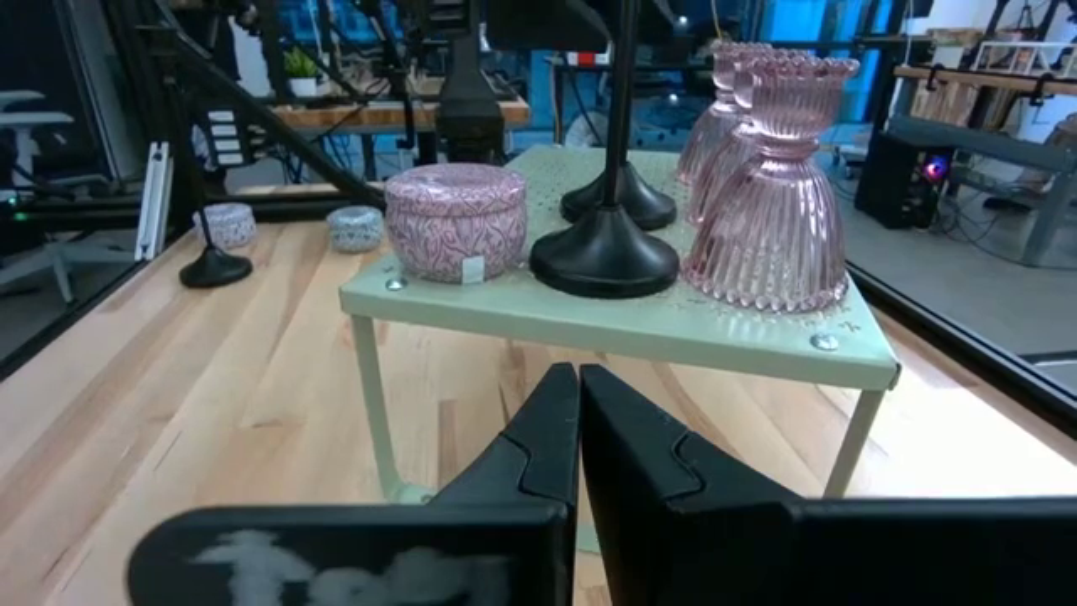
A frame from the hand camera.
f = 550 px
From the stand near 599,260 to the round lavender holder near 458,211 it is 6.1cm.
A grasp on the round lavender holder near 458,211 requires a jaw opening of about 5.8cm.
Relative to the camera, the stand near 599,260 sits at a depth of 22.9cm.
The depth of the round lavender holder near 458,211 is 21.7cm.
